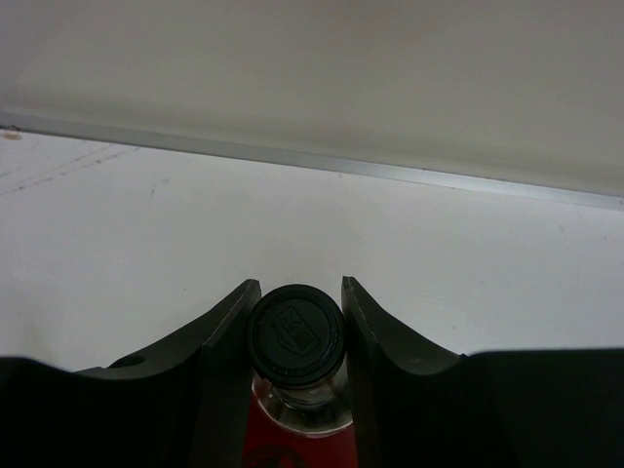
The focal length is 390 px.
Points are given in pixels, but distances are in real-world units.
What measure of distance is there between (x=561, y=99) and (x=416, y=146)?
14.8cm

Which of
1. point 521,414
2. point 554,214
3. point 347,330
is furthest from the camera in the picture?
point 554,214

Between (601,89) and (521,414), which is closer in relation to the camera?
(521,414)

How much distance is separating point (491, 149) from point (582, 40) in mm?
143

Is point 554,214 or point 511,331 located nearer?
point 511,331

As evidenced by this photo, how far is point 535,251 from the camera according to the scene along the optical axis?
0.407m

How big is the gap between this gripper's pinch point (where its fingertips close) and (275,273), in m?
0.266

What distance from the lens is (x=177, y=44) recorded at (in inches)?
15.09

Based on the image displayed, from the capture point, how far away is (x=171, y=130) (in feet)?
1.675

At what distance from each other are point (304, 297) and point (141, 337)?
322mm

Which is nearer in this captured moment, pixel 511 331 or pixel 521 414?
pixel 521 414

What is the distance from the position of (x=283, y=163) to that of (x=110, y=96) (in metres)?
0.237

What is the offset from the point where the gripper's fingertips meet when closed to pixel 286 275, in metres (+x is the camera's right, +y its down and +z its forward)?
(-0.024, 0.021, 0.261)

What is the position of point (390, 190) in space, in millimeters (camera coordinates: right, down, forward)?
(90, -55, 449)

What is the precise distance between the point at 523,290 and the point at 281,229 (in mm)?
262

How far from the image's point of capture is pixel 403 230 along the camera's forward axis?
1.398 ft

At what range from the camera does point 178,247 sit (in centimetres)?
43.2

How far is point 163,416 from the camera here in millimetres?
54

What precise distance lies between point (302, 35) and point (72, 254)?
347 millimetres

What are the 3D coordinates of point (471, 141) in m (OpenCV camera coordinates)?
(0.174, -0.105, 0.421)

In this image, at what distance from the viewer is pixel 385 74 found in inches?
14.32

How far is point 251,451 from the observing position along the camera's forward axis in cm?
33.6

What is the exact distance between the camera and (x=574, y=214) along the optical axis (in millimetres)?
423

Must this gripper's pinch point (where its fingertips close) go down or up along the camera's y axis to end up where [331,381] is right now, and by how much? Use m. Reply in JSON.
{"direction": "down", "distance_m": 0.030}

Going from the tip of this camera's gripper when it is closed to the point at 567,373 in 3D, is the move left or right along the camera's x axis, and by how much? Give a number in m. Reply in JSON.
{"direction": "right", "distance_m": 0.026}

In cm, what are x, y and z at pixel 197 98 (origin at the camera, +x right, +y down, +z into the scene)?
(-13.8, -16.5, 45.4)

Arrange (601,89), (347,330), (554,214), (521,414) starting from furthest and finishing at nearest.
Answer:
(554,214), (601,89), (347,330), (521,414)
